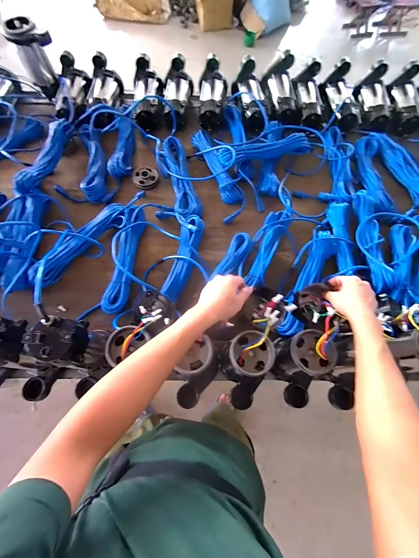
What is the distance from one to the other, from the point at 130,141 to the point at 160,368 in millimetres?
919

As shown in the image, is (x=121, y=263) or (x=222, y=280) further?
(x=121, y=263)

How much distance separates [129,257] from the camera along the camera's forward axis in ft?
2.484

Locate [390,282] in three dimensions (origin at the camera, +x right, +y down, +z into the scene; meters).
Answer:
(0.526, 0.011, 0.725)

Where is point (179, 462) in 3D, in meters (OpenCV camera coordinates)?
(-0.050, 0.301, 0.410)

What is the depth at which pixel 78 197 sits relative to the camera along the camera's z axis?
913 millimetres

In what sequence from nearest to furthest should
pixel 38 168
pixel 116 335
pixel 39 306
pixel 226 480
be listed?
pixel 226 480 → pixel 39 306 → pixel 116 335 → pixel 38 168

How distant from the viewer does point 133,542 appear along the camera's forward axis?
10.55 inches

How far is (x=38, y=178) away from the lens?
818 millimetres

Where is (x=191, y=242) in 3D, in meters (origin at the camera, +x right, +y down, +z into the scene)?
(-0.056, -0.115, 0.775)

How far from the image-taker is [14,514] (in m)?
0.219

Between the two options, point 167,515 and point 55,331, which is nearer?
point 167,515

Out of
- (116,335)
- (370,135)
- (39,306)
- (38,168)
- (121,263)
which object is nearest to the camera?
(39,306)

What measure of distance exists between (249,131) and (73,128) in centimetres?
68.8

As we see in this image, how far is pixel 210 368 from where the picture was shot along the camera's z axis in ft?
2.090

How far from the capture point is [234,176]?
0.895m

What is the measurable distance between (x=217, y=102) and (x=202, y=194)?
0.393 m

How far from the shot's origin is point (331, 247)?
792mm

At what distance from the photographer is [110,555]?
252 millimetres

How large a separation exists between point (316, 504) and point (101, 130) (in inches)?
80.36

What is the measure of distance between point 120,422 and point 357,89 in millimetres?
1465

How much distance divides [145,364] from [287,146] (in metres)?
0.895

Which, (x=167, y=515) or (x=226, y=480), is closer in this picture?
(x=167, y=515)
